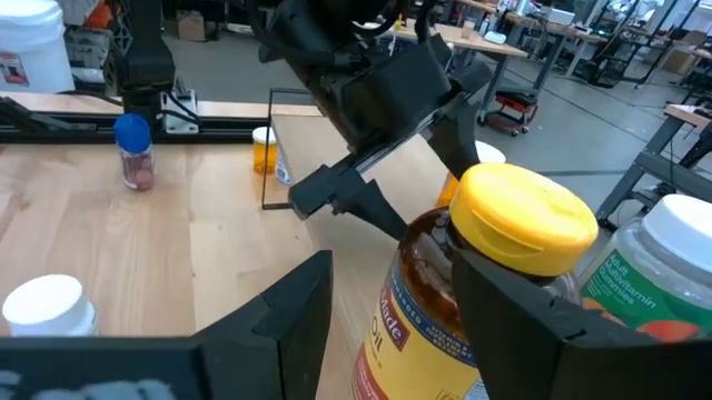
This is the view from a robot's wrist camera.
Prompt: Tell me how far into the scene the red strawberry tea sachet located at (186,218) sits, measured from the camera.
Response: no red strawberry tea sachet visible

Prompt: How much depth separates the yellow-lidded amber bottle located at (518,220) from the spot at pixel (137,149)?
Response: roughly 13.6 inches

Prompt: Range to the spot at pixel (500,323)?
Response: roughly 3.0 inches

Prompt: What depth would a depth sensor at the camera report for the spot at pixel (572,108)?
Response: roughly 178.8 inches

